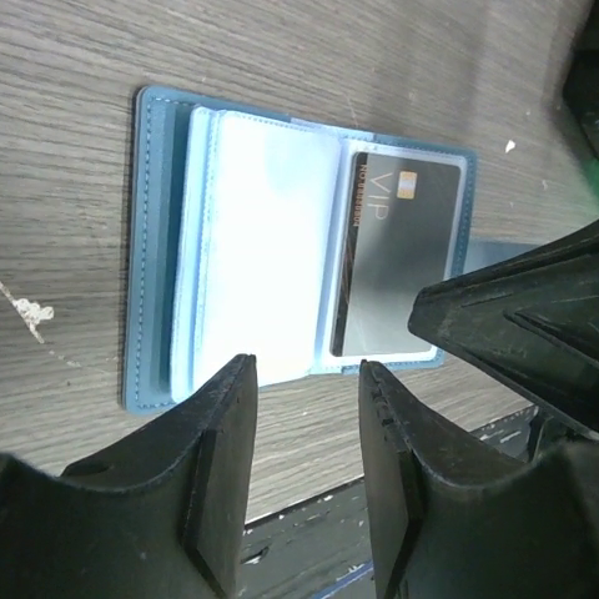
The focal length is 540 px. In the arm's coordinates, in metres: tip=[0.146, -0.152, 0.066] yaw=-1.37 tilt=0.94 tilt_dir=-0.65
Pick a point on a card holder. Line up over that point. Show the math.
Card holder: at (202, 300)
Spot straight below the gripper: (207, 327)
Offset right in the picture ≈ -0.001 m
Offset up in the picture ≈ 0.009 m
Picture right, in the arm's axes = (cos(yaw), sin(yaw)) = (cos(-1.37), sin(-1.37)) = (0.199, -0.980)
Picture up, in the arm's axes = (-sin(yaw), cos(yaw)) = (0.980, 0.199)
Move = offset right × picture right + offset up × picture up = -0.001 × (0.199, -0.980) + 0.009 × (0.980, 0.199) = (0.009, 0.003) m
New position = tip + move = (0.146, -0.152) + (0.009, 0.003) = (0.155, -0.149) m
Distance to move = √(0.009² + 0.003²) = 0.009 m
Lined up before moving (within 0.02 m)? 0.009 < 0.02, so yes
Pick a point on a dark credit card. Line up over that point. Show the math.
Dark credit card: at (404, 187)
Spot straight below the gripper: (207, 327)
Offset right in the picture ≈ 0.101 m
Offset up in the picture ≈ 0.039 m
Picture right, in the arm's axes = (cos(yaw), sin(yaw)) = (cos(-1.37), sin(-1.37)) = (0.199, -0.980)
Picture up, in the arm's axes = (-sin(yaw), cos(yaw)) = (0.980, 0.199)
Move = offset right × picture right + offset up × picture up = 0.101 × (0.199, -0.980) + 0.039 × (0.980, 0.199) = (0.058, -0.091) m
New position = tip + move = (0.146, -0.152) + (0.058, -0.091) = (0.204, -0.243) m
Distance to move = √(0.058² + (-0.091)²) = 0.108 m
Lined up before moving (within 0.02 m)? 0.108 ≥ 0.02, so no
